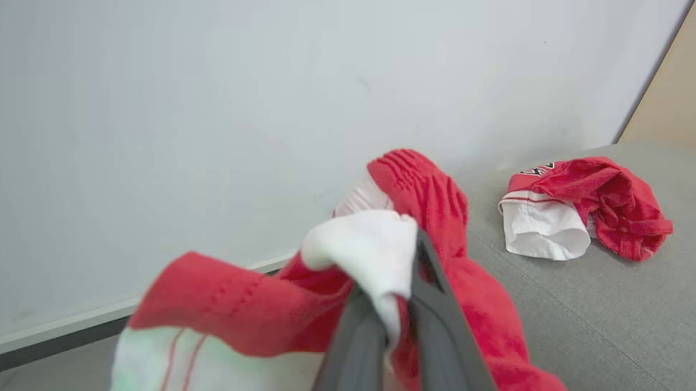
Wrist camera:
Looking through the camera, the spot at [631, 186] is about 39.0 centimeters away.
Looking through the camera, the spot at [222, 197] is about 62.3 centimeters away.
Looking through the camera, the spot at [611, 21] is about 94.7 centimeters away.
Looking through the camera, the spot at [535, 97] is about 95.0 centimeters away.
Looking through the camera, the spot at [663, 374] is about 31.3 centimeters away.
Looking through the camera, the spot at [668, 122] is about 119.5 centimeters away.
